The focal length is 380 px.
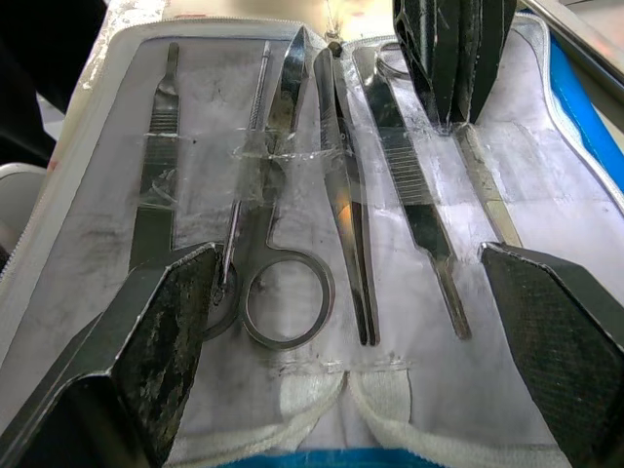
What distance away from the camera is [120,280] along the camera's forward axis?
3.84 inches

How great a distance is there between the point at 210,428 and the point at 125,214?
6.5 centimetres

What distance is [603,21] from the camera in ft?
0.49

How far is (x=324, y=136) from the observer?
0.12 metres

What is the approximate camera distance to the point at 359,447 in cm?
7.5

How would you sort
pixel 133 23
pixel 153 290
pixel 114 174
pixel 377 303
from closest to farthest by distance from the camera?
pixel 153 290 → pixel 377 303 → pixel 114 174 → pixel 133 23

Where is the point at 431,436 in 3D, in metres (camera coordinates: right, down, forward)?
(0.025, 0.041, 0.074)

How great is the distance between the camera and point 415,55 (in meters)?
0.12

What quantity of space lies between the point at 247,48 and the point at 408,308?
12.7cm

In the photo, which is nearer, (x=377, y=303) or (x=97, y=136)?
(x=377, y=303)

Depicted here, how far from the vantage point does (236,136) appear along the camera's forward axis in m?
0.13

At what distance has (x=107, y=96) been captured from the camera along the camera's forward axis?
0.14 m

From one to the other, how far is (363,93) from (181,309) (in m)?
0.10

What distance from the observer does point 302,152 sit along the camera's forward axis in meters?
0.12

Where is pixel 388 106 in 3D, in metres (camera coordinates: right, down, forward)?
(0.027, -0.041, 0.128)

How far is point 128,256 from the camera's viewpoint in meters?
0.10

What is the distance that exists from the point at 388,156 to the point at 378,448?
0.08m

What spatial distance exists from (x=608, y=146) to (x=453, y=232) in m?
0.06

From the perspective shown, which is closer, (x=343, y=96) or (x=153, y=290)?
(x=153, y=290)

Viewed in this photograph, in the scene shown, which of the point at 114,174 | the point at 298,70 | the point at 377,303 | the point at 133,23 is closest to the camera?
the point at 377,303

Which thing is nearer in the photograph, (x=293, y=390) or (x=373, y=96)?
(x=293, y=390)

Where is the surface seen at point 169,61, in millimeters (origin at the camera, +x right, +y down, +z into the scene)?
(-56, -68, 153)

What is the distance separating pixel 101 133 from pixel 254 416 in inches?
4.22
